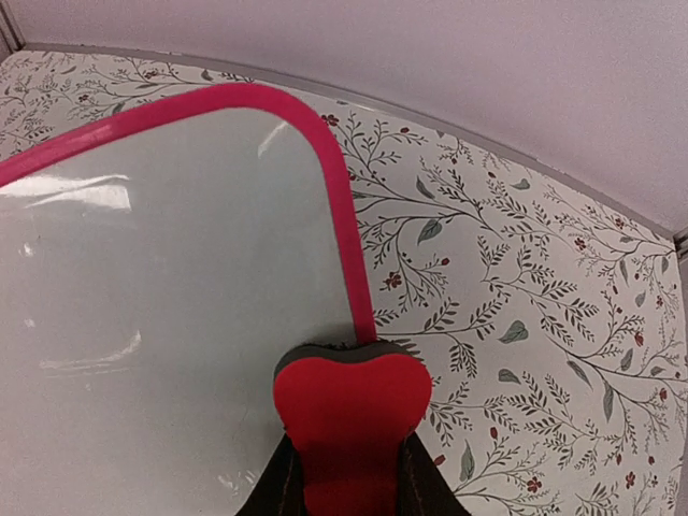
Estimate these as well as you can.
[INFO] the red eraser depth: 0.080 m.
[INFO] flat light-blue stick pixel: Not in view.
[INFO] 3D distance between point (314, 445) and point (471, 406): 0.220 m.
